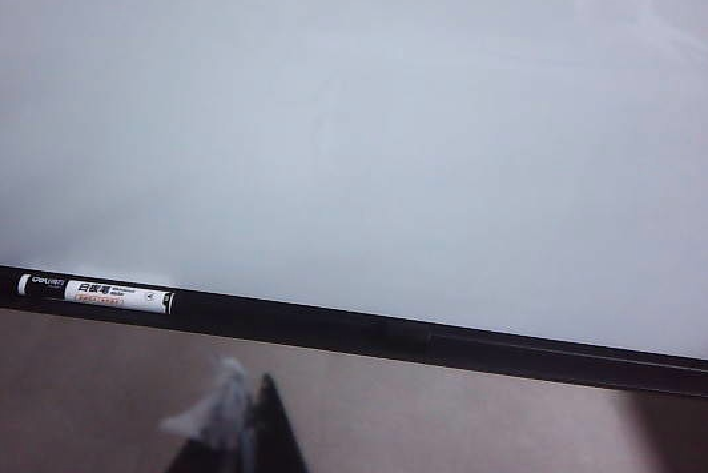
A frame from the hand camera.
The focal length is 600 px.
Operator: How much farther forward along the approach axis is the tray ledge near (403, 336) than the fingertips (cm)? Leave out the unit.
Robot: 26.9
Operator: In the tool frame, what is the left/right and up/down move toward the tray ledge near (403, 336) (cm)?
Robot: right 7.9 / down 26.0
